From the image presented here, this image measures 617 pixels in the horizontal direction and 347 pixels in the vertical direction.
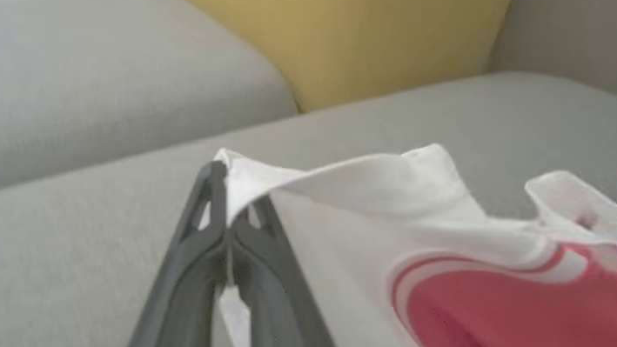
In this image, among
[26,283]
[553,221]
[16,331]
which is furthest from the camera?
[553,221]

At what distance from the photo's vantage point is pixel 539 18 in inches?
26.62

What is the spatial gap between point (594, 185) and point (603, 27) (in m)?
0.365

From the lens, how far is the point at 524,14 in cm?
68.8

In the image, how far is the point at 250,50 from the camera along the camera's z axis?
0.640m

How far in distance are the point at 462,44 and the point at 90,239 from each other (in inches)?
22.71

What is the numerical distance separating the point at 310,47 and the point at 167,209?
1.287ft

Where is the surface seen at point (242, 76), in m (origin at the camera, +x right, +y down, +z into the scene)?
(-0.088, -0.132, 0.563)

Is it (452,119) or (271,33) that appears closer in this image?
(452,119)

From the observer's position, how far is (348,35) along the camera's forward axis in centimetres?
56.0

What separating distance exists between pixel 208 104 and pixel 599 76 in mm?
541

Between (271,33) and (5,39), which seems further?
(271,33)

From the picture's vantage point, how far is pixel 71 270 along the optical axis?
0.775ft

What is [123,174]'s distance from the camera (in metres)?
0.326

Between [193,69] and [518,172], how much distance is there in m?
0.380

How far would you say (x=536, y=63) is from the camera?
0.702 metres

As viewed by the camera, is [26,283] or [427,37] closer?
[26,283]

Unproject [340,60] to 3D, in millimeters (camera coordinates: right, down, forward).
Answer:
(43, -153, 584)

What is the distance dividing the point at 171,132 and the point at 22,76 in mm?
198

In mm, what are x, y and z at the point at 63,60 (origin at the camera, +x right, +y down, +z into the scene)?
(-313, -145, 492)

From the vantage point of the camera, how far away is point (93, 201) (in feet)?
0.956

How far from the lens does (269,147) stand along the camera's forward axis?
37.9cm

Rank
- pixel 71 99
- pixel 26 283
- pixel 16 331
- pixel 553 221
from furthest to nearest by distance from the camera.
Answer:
pixel 71 99, pixel 553 221, pixel 26 283, pixel 16 331
